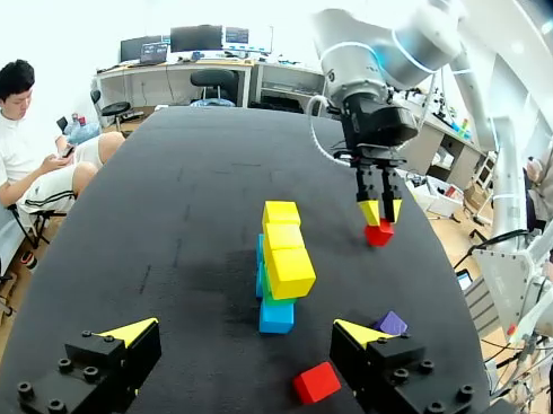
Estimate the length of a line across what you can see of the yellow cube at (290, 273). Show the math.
Real size: about 4.0 cm
Edges: (284, 250), (297, 297)
Size in pixels = sqrt((297 - 284)^2 + (297 - 250)^2) = 49 px
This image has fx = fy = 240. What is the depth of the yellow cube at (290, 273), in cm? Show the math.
Distance = focal length * real size / size in pixels = 240 * 4.0 / 49 = 19.6 cm
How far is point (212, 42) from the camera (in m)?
2.04
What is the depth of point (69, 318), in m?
0.21
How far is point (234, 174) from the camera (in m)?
0.42
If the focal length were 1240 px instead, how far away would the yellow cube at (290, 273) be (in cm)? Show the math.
Distance = focal length * real size / size in pixels = 1240 * 4.0 / 49 = 101.2 cm
